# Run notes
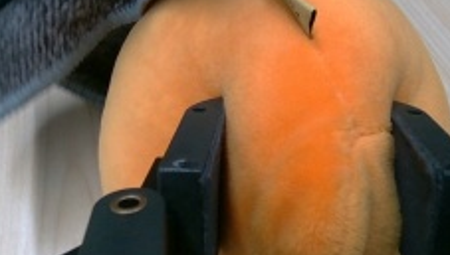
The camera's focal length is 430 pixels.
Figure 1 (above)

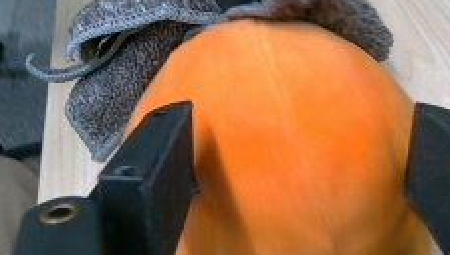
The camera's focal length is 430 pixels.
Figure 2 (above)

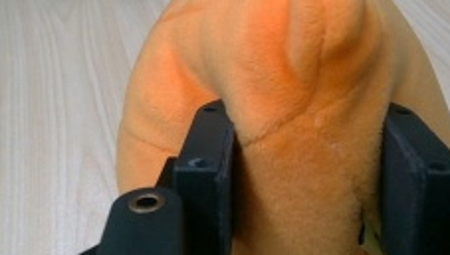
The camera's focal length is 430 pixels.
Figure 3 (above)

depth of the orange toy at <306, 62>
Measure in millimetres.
Roughly 79 mm from the viewpoint.

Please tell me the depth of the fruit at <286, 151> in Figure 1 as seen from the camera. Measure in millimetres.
The fruit at <286, 151> in Figure 1 sits about 81 mm away.

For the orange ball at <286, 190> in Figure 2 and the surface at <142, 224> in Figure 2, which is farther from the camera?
The orange ball at <286, 190> in Figure 2, by depth.

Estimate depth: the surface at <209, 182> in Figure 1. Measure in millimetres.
I'd say 72 mm.

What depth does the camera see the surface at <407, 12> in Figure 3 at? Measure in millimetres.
The depth is 290 mm.

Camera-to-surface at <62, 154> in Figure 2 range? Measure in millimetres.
About 276 mm from the camera.

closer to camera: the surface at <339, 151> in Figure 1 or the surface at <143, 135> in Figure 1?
Looks like the surface at <339, 151> in Figure 1.

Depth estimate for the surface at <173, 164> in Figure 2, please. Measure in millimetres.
Approximately 84 mm.

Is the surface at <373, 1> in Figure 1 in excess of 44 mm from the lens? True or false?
true

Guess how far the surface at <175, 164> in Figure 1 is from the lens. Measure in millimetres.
About 72 mm.

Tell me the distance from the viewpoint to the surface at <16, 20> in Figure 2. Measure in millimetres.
Looks like 1540 mm.

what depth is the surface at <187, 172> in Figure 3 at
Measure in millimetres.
Close to 70 mm.

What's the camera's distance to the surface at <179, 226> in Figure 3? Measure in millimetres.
That's 64 mm.

